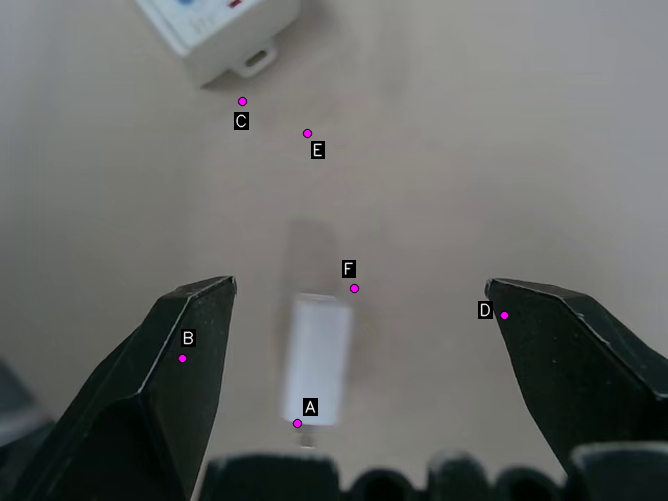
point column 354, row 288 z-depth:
180 millimeters.
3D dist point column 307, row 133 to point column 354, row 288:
72 millimeters.
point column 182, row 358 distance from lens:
69 millimeters.
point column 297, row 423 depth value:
155 millimeters.
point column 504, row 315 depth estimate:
96 millimeters.
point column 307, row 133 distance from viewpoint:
182 millimeters.
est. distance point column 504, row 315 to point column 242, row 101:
138 millimeters.
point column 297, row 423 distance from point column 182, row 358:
99 millimeters.
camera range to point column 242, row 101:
177 millimeters.
